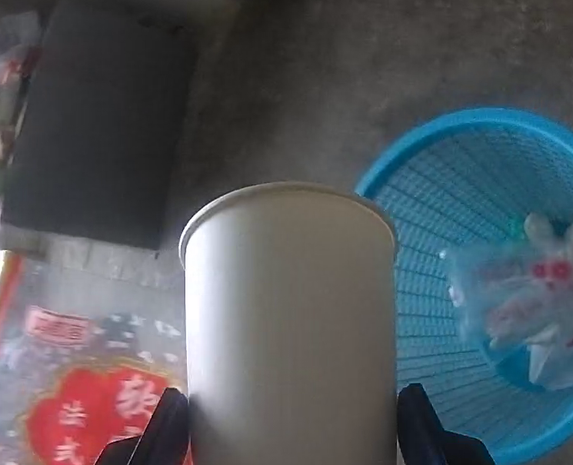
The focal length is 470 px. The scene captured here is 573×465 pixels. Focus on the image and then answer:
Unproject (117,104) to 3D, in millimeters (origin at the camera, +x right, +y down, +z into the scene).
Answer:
(-398, -312, 1053)

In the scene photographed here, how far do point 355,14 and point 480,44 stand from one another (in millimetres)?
268

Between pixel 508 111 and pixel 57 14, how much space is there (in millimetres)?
1072

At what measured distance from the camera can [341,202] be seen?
0.107m

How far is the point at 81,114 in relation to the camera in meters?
1.001

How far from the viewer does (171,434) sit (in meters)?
0.093

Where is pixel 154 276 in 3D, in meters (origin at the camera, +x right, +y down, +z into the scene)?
(-0.311, 0.099, 1.092)

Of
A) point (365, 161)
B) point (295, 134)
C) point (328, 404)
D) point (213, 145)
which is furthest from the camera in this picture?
point (213, 145)

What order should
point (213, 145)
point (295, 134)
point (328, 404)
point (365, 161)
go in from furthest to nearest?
point (213, 145), point (295, 134), point (365, 161), point (328, 404)

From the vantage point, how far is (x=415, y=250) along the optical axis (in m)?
0.416

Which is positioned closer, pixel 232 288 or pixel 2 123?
pixel 232 288

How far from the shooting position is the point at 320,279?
9.9 cm

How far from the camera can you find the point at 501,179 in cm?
35.7

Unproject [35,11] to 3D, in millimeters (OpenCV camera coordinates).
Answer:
(-675, -623, 1066)

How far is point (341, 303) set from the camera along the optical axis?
9.8cm

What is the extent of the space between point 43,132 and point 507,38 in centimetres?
92.1

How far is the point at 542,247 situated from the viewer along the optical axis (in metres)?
0.375

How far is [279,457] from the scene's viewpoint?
0.087 meters

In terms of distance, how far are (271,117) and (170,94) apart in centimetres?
41.2

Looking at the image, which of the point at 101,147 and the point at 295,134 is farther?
the point at 101,147

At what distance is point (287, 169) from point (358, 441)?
2.310 feet

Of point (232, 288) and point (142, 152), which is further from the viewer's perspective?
point (142, 152)

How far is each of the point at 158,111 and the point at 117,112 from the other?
0.352ft
